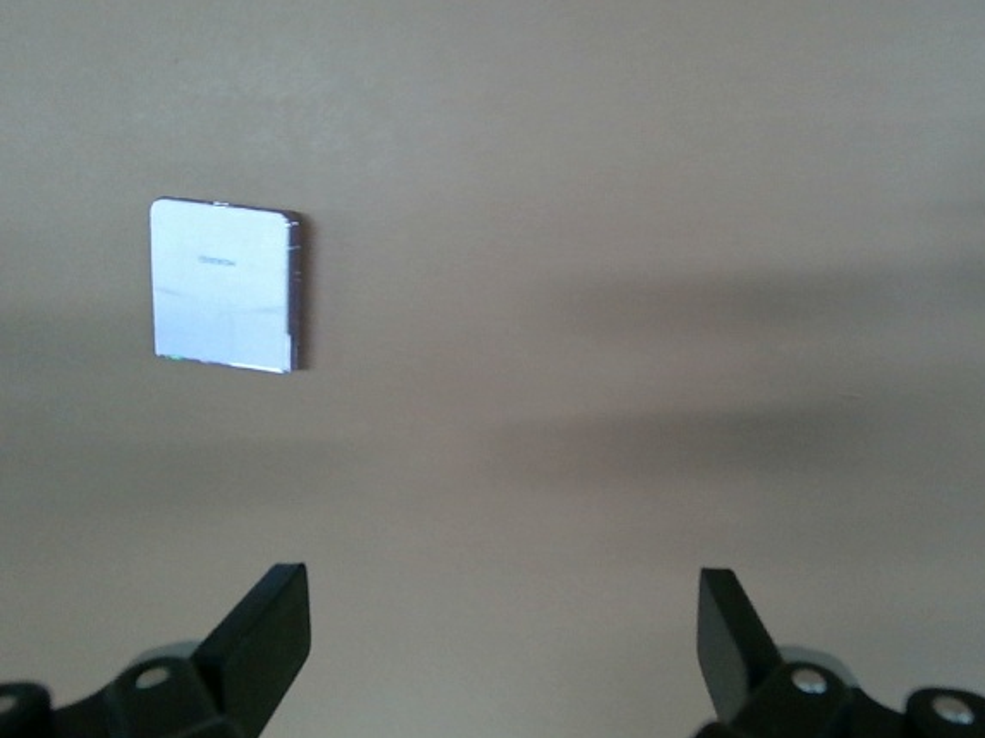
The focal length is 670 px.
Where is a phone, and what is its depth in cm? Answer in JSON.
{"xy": [227, 262], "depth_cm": 34.2}
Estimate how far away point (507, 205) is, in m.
0.347
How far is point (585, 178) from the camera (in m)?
0.342
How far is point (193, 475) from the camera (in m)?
0.388
